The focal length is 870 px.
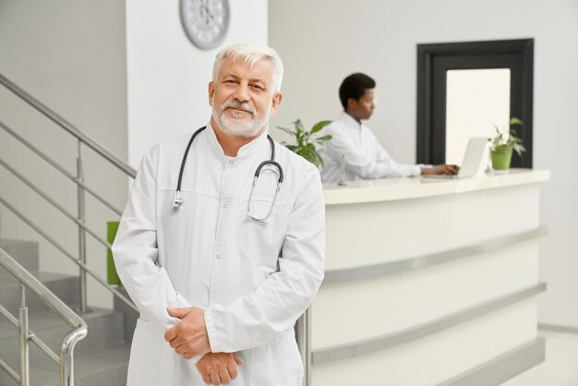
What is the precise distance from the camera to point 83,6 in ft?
15.6

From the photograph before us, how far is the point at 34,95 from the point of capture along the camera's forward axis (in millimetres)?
5016

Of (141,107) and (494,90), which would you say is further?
(494,90)

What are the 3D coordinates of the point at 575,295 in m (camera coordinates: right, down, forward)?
(2.20, 0.79, 6.66)

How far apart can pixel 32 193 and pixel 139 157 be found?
35.1 inches

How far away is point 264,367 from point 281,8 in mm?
5746

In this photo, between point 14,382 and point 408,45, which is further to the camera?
point 408,45

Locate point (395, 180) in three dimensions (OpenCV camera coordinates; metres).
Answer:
(0.55, -0.06, 4.52)

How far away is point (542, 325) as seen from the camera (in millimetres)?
6785

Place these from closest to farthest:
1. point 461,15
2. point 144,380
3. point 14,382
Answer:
point 144,380, point 14,382, point 461,15

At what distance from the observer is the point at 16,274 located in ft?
8.91

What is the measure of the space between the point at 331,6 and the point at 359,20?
312mm

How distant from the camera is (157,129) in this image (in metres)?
4.74

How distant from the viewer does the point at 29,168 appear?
5.10m

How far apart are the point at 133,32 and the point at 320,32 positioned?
10.4 ft

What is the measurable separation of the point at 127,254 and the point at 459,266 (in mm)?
2741

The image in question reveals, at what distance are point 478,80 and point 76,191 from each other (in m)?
3.61

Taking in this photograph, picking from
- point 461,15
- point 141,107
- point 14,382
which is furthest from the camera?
point 461,15

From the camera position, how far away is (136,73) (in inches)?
182

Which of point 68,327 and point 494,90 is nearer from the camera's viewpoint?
point 68,327

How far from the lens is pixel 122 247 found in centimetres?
234

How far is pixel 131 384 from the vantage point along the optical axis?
2.41 metres

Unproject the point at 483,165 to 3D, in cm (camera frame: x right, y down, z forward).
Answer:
(151, -21, 674)
